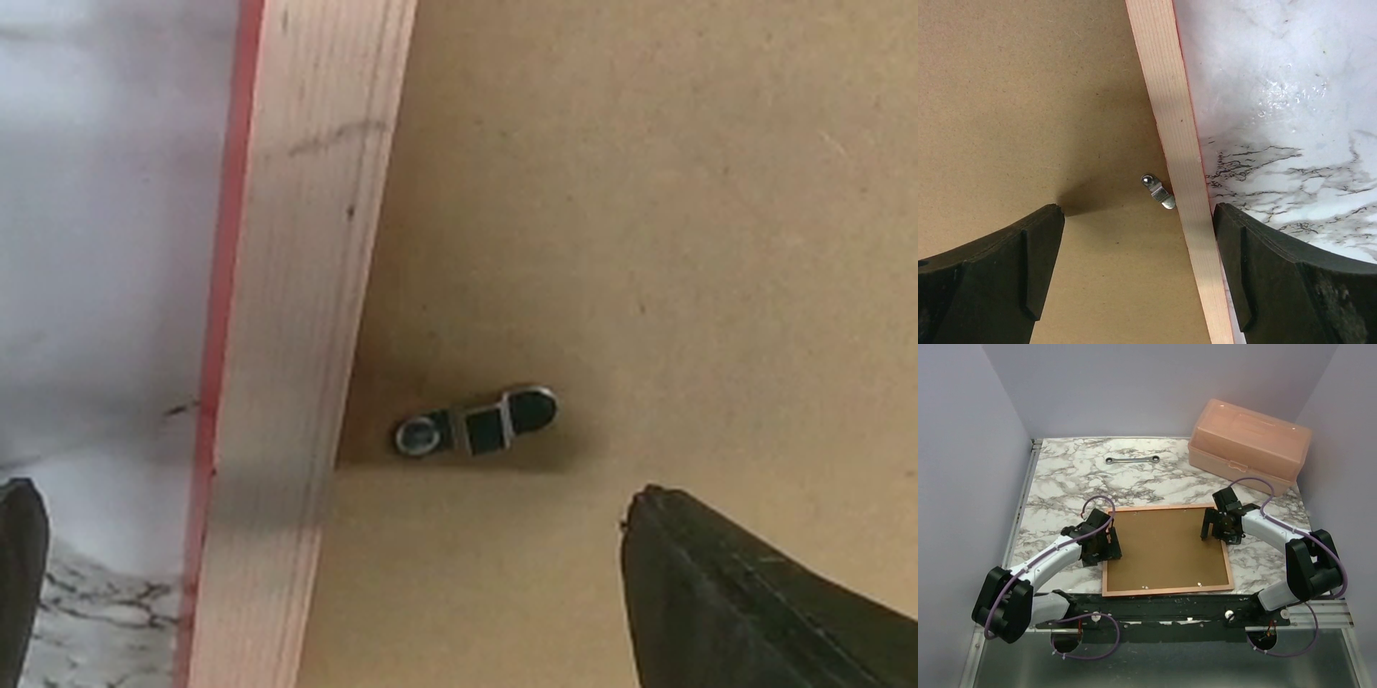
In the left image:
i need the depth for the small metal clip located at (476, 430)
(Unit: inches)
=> 6.4 inches
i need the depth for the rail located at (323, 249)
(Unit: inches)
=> 5.2 inches
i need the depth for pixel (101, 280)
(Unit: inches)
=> 5.5 inches
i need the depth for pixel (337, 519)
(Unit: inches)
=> 6.5 inches
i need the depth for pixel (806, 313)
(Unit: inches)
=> 6.6 inches
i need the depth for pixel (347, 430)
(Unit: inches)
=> 6.2 inches
